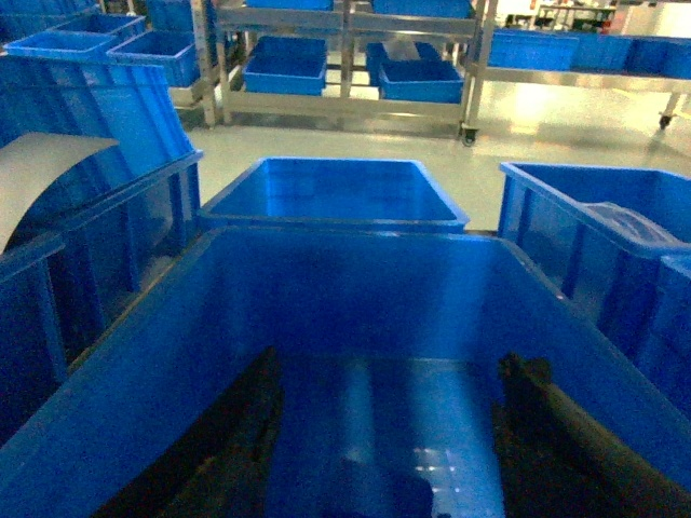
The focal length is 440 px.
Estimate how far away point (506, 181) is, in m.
0.843
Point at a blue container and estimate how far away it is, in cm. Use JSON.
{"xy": [315, 193], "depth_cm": 88.5}
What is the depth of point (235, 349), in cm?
50.1
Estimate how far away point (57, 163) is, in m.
0.402
